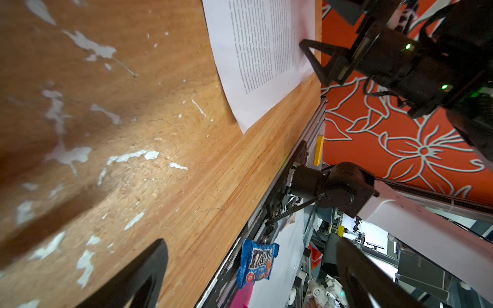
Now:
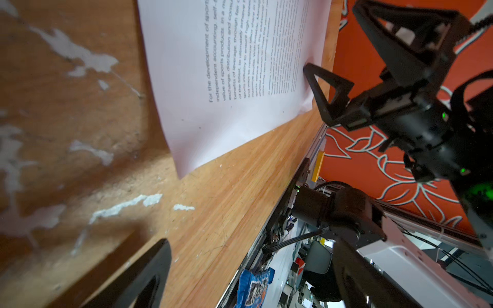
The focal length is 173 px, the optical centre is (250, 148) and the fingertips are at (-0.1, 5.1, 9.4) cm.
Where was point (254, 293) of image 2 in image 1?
[257, 259]
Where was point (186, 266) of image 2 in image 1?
[186, 217]
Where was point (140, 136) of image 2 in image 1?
[137, 104]
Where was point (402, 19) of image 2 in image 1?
out of view
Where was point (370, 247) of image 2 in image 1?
[367, 207]
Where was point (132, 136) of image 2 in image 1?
[131, 104]
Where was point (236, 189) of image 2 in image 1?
[226, 159]
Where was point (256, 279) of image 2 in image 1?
[258, 247]
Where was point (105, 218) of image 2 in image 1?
[118, 163]
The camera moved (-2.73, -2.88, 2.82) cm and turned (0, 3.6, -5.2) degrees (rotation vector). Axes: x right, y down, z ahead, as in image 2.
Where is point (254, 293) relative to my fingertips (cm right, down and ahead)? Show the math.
Same point in image 1: (257, 259)
Lens distortion: small
Without the rotation = (257, 259) rotated by (0, -3.6, 5.2) degrees = (236, 259)
Shift in y = 259 - 293 = -34 px
Pixels from centre = 259 - 148 = 111 px
Depth = (focal length * move down - pixels from centre * move ahead) / shift = (173 * (-2.88) - 111 * 2.82) / (-34) = (-498.24 - 313.02) / (-34) = -811.26 / (-34) = 23.9 cm
Right of the camera ≈ 0.5 cm
Down from the camera ≈ 18.9 cm
From the fingertips = (right, down, depth) - fingertips = (0.5, 18.9, 23.9) - (-0.1, 5.1, 9.4) = (0.6, 13.8, 14.5) cm
Would the fingertips close on that exact spot? no
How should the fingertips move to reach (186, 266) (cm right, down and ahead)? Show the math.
Same point in image 1: (186, 217)
Lens distortion: small
Without the rotation = (186, 217) rotated by (0, -3.6, 5.2) degrees = (167, 212)
Shift in y = 212 - 266 = -54 px
Pixels from centre = 212 - 148 = 64 px
Depth = (focal length * move down - pixels from centre * move ahead) / shift = (173 * (-2.88) - 64 * 2.82) / (-54) = (-498.24 - 180.48) / (-54) = -678.72 / (-54) = 12.6 cm
Right of the camera ≈ -4.7 cm
Down from the camera ≈ 8.0 cm
From the fingertips = (right, down, depth) - fingertips = (-4.7, 8.0, 12.6) - (-0.1, 5.1, 9.4) = (-4.6, 2.9, 3.2) cm
Would the fingertips close on that exact spot? no
